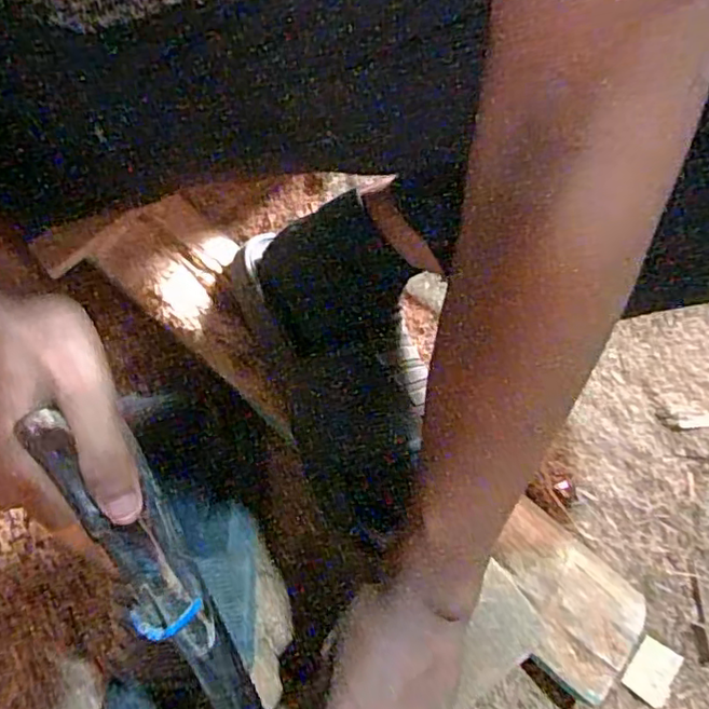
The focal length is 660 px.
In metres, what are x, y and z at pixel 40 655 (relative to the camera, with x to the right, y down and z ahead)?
(-0.239, 0.228, 0.475)

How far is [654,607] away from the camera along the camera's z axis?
512 mm

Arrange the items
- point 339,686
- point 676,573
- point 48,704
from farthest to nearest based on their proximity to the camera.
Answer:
point 676,573 > point 48,704 > point 339,686

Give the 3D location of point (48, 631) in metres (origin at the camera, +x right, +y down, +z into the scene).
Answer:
(-0.234, 0.212, 0.479)

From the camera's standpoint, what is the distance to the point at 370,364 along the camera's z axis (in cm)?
44.9

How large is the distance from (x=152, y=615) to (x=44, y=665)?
0.263 meters

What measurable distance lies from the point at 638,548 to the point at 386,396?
251 millimetres

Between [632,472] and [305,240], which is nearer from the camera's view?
[305,240]

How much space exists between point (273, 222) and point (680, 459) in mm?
389

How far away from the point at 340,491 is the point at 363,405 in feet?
0.201

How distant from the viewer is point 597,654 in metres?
0.464

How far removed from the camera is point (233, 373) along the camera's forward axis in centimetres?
49.1

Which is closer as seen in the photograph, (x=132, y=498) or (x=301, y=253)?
(x=132, y=498)

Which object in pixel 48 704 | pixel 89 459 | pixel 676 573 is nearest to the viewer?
pixel 89 459

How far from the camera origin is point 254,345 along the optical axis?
0.491m

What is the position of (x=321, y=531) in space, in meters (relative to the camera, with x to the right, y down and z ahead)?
(-0.023, 0.121, 0.443)

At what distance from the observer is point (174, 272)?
0.508 m

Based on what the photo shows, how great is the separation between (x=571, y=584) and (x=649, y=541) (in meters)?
0.088

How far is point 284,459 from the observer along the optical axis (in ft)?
1.544

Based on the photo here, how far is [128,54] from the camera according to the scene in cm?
33.1

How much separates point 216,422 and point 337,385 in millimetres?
99

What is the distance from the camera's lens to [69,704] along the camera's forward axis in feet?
1.541

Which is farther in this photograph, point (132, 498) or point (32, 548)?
point (32, 548)
